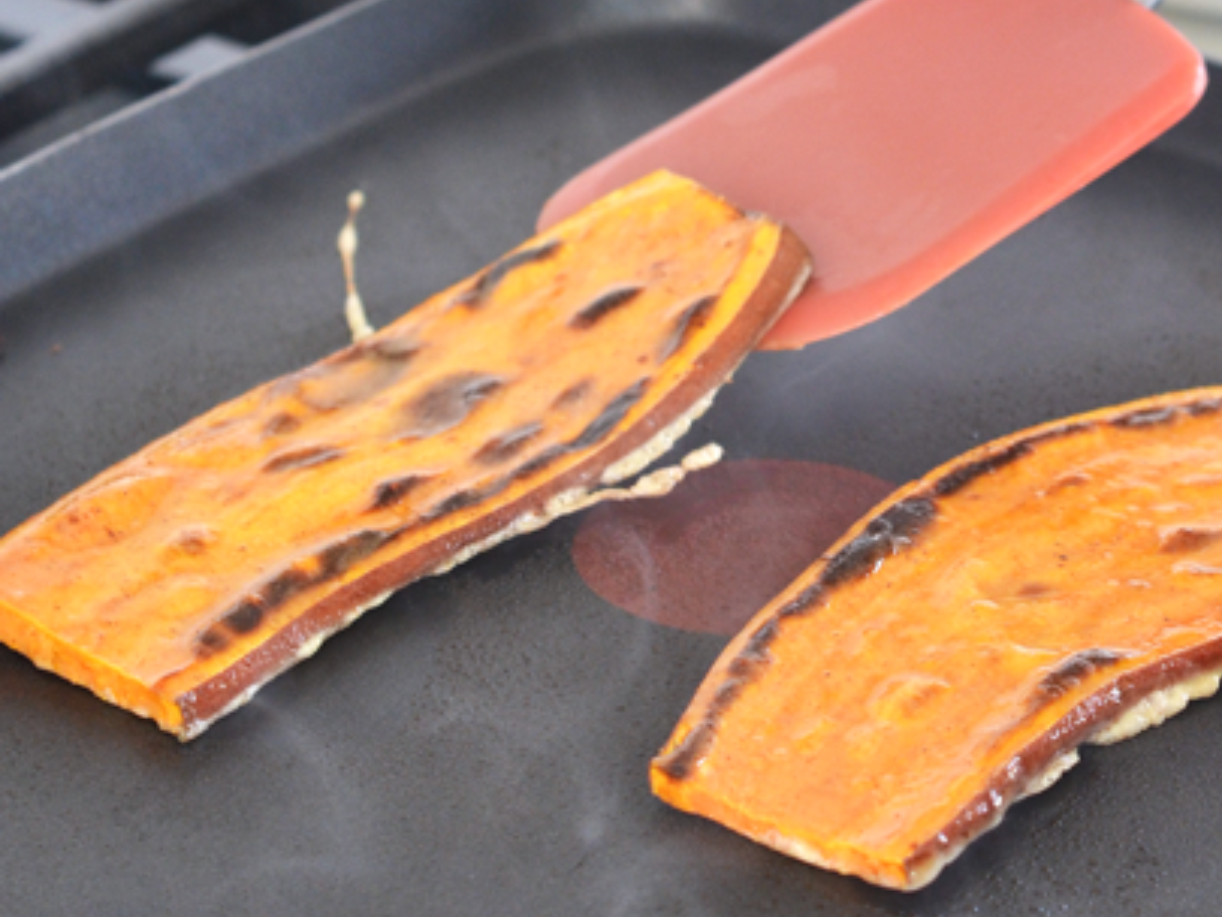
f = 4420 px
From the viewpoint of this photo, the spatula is 62.6 centimetres away.
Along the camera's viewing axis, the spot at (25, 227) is 62.5 centimetres out.
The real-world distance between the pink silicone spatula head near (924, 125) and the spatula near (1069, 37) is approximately 2.4 centimetres.
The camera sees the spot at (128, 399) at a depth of 60.7 centimetres.
